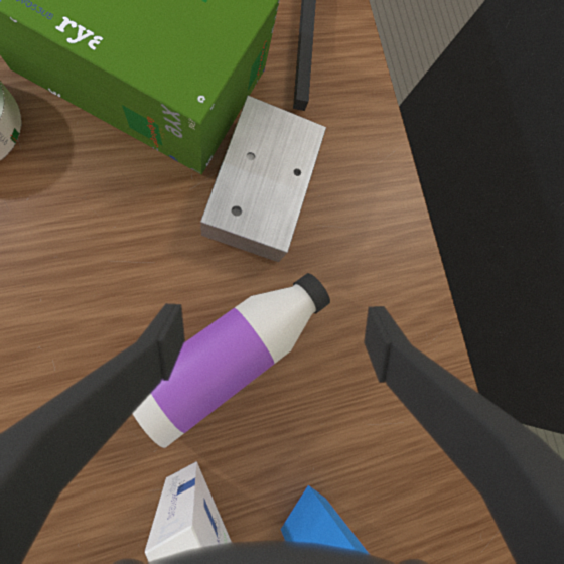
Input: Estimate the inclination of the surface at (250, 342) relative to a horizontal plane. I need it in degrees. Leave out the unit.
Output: 2
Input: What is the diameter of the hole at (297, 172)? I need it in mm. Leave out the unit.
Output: 7
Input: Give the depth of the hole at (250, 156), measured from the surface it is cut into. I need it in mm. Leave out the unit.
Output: 3
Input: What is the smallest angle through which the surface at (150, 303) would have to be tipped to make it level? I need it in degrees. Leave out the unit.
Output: 0
